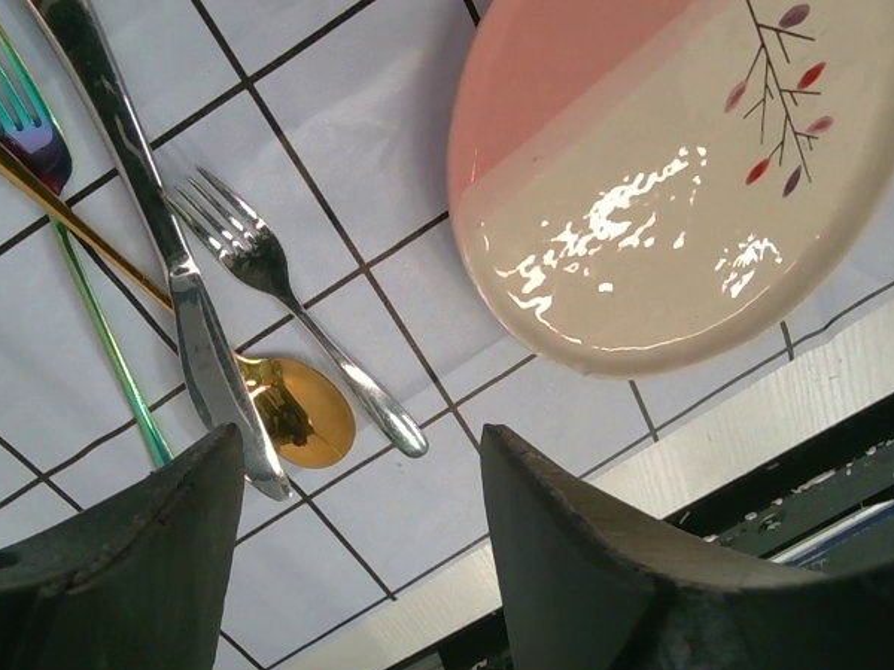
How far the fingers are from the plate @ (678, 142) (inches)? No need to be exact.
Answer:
8
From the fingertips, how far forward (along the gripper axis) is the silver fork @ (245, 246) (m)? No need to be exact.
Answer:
0.11
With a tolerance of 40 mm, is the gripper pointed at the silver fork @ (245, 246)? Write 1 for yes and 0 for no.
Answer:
0
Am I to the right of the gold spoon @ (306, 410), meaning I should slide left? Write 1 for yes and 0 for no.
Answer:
1
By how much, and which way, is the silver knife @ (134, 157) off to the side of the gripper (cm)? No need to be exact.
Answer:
8 left
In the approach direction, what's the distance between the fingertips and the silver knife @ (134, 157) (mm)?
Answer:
114
